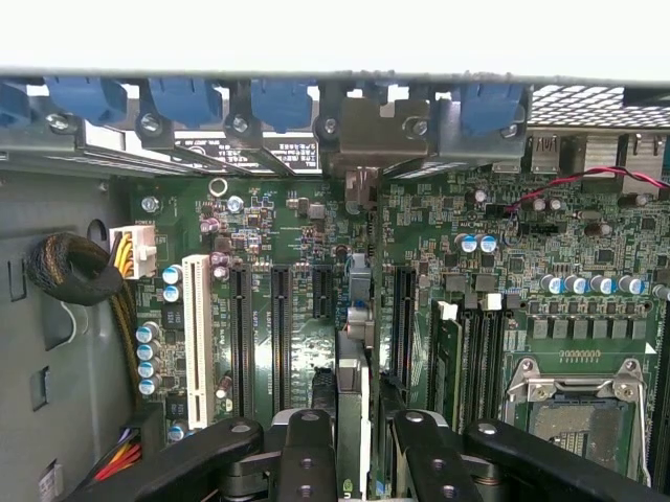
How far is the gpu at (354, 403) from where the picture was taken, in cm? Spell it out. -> thirteen centimetres
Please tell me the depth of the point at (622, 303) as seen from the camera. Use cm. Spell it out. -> twenty-one centimetres
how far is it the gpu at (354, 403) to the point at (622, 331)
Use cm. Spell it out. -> sixteen centimetres
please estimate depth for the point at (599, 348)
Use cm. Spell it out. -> twenty-two centimetres
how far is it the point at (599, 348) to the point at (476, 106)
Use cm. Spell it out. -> nineteen centimetres
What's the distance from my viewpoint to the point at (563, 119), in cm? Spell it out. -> sixteen centimetres
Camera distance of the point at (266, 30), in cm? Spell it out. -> five centimetres
